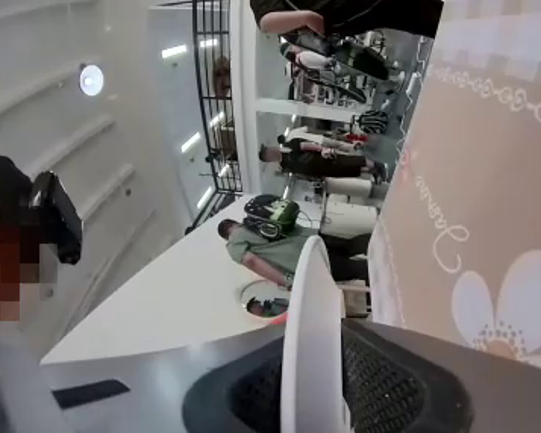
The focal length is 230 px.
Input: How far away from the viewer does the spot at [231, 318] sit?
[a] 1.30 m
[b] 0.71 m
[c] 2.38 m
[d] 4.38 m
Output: c
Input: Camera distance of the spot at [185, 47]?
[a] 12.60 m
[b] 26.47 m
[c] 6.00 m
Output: c
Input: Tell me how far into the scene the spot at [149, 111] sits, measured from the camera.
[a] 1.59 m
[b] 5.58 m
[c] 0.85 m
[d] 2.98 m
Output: b
